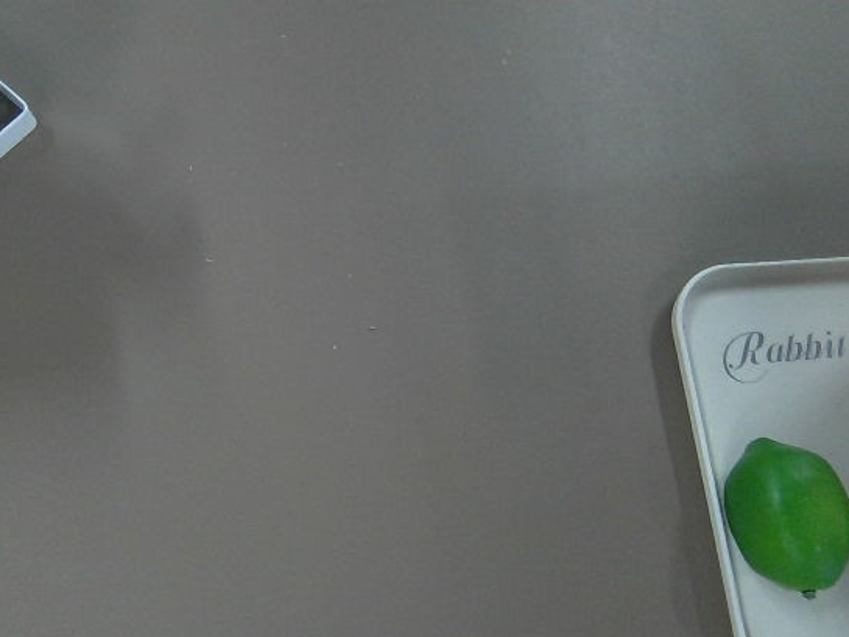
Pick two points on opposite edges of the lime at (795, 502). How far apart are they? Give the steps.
True size ≈ 6.1 cm
Opposite edges: (760, 575), (819, 456)
Size in pixels = √((819 - 760)² + (575 - 456)²) = 133 px
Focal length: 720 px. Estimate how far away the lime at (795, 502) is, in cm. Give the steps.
Depth = focal length × true size / size in pixels = 720 × 6.1 / 133 = 33.0 cm
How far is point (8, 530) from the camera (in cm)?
33.4
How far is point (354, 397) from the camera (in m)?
0.363
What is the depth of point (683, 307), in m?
0.385
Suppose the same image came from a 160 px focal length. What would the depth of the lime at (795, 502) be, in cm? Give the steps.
Depth = focal length × true size / size in pixels = 160 × 6.1 / 133 = 7.3 cm
